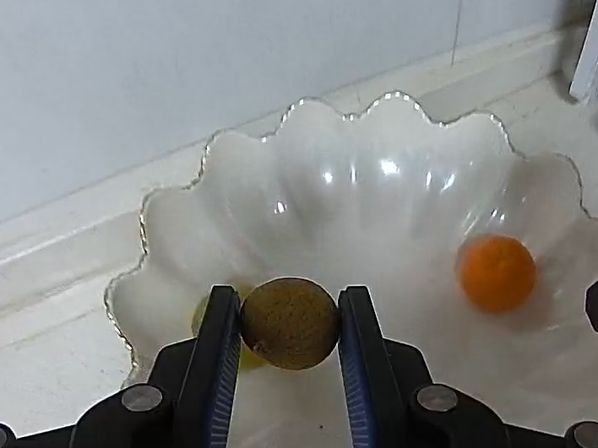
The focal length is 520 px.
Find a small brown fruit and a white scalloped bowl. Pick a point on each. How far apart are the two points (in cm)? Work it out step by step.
Small brown fruit: at (291, 321), depth: about 11.3 cm
White scalloped bowl: at (376, 199), depth: about 34.7 cm
Offset in the image plane: about 6.0 cm
Depth offset = 34.7 - 11.3 = 23.4 cm
Straight-line distance = sqrt(offset in the image plane^2 + depth offset^2) = sqrt(6.0^2 + 23.4^2) = 24.2 cm
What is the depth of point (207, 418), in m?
0.078
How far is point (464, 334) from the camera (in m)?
0.285
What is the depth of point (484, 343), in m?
0.278
